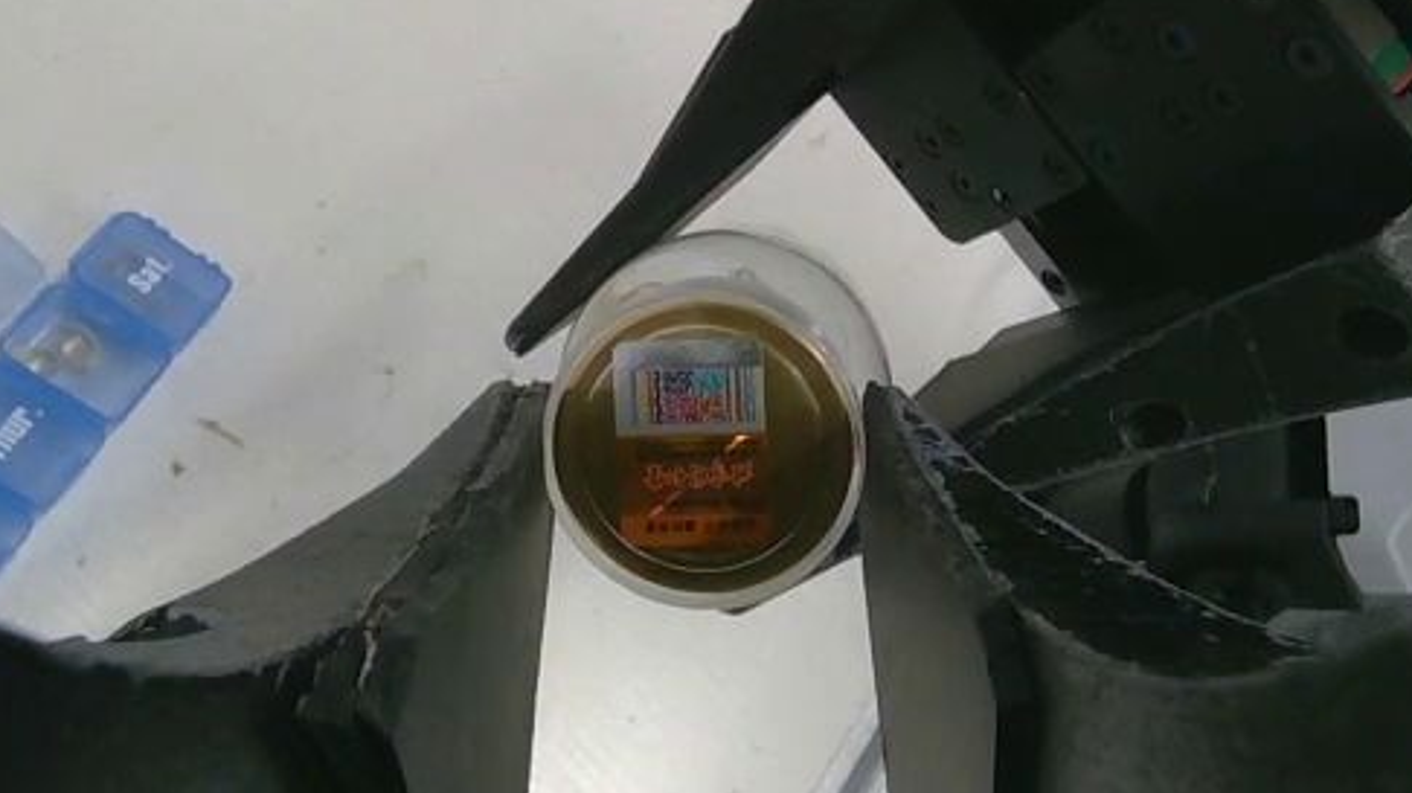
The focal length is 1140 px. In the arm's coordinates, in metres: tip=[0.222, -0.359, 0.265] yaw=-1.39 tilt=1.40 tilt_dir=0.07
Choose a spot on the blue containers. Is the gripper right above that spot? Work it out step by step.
Blue containers: pixel (13, 408)
Spot straight below the gripper: (710, 407)
Error right in the image ~ -0.085 m
Error up in the image ~ 0.053 m
Image right, in the arm's axes = (cos(yaw), sin(yaw)) = (cos(-1.39), sin(-1.39)) = (0.180, -0.984)
Image up, in the arm's axes = (-sin(yaw), cos(yaw)) = (0.984, 0.180)
Move = error right * image right + error up * image up = -0.085 * (0.180, -0.984) + 0.053 * (0.984, 0.180) = (0.037, 0.093) m
Target = tip + move = (0.222, -0.359) + (0.037, 0.093) = (0.259, -0.266) m
Length of the move = sqrt(0.037**2 + 0.093**2) = 0.100 m
Lined up (within 0.02 m)? 0.100 >= 0.02, so no
